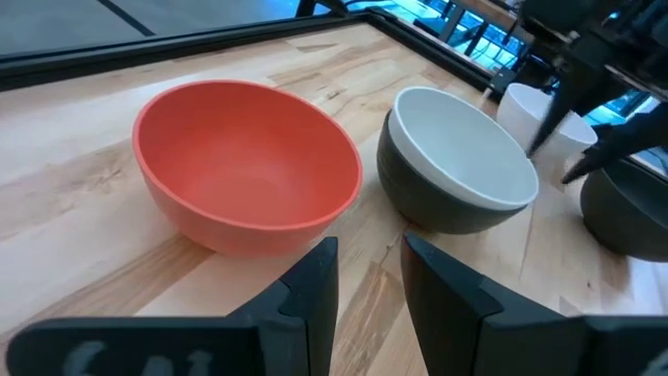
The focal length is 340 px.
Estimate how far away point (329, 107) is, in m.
0.438
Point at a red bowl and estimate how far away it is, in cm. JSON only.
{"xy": [245, 168], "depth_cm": 29.1}
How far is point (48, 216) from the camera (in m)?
0.217
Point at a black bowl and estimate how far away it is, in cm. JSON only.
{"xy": [438, 213], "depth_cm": 27.7}
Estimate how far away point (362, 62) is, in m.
0.582
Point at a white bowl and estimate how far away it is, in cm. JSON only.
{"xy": [464, 147], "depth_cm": 36.7}
